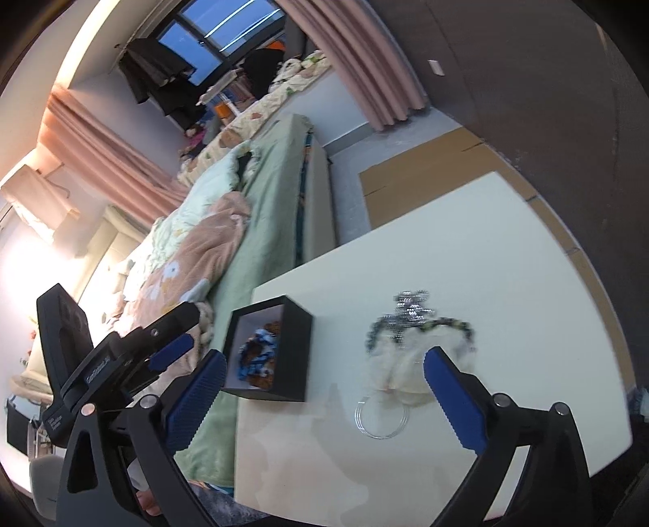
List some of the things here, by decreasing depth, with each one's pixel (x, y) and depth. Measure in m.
- brown cardboard sheet: [392, 188], 1.100 m
- pink blanket: [208, 249], 0.609 m
- bed: [272, 245], 0.581 m
- black box: [267, 345], 0.310 m

